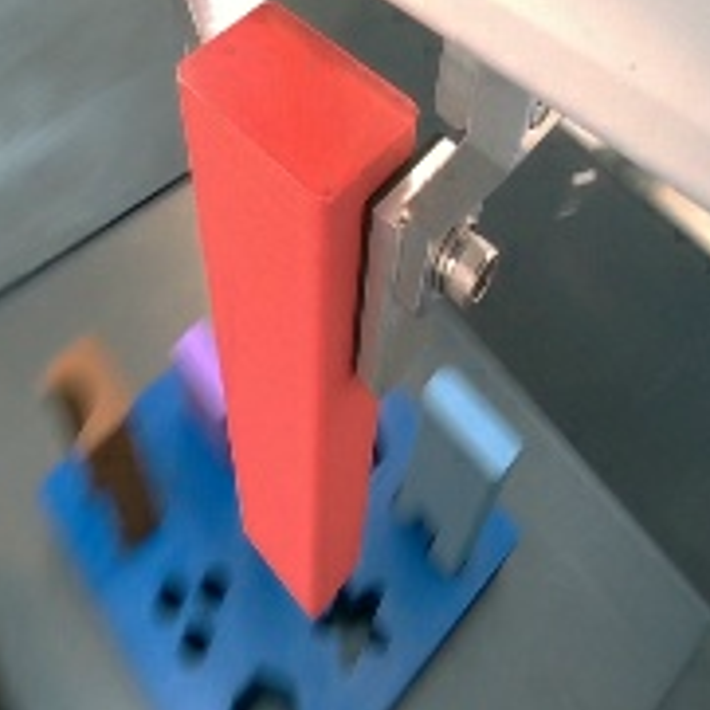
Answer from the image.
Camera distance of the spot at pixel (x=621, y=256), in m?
Around 0.43 meters.
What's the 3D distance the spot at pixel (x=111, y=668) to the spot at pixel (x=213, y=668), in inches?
They're about 4 inches apart.
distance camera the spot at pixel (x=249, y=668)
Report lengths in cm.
I'd say 35 centimeters.
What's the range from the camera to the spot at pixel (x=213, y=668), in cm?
It's roughly 35 centimeters from the lens.
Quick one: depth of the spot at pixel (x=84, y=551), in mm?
Roughly 370 millimeters from the viewpoint.
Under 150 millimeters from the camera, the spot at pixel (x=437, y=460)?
No.
